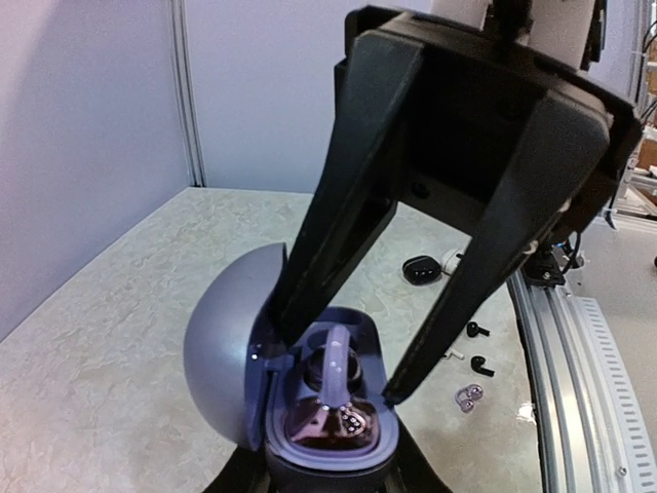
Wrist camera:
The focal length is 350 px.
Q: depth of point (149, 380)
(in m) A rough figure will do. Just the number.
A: 0.34
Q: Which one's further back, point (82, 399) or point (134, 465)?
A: point (82, 399)
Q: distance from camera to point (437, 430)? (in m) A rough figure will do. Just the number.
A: 0.28
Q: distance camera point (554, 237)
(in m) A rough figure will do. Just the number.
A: 0.11
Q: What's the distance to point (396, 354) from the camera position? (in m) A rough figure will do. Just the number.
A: 0.37
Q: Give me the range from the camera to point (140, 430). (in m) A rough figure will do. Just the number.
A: 0.28
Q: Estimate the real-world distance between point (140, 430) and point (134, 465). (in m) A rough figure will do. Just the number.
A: 0.04
